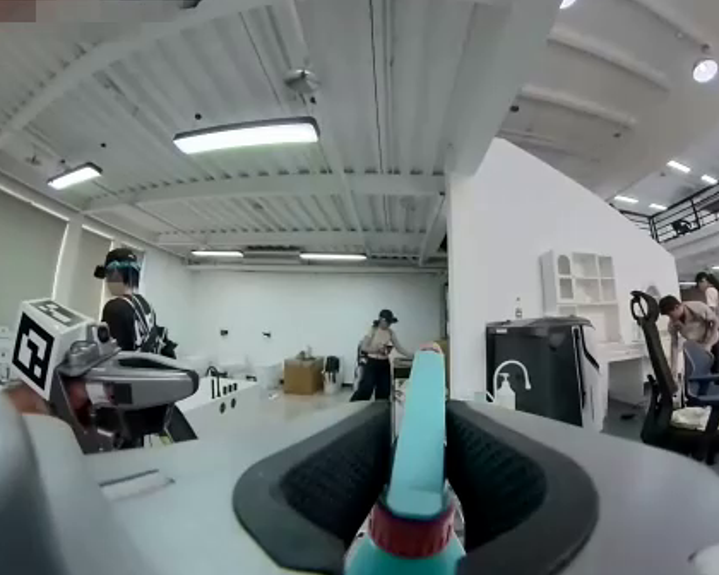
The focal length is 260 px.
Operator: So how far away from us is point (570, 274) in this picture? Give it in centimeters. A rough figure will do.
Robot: 239
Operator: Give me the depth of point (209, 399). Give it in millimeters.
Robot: 2383
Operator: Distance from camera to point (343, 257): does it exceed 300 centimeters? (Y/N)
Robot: Y
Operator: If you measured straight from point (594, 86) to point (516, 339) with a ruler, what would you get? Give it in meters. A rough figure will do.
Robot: 6.83
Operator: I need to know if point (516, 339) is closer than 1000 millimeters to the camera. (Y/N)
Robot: N
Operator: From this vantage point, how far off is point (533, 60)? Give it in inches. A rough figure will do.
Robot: 34
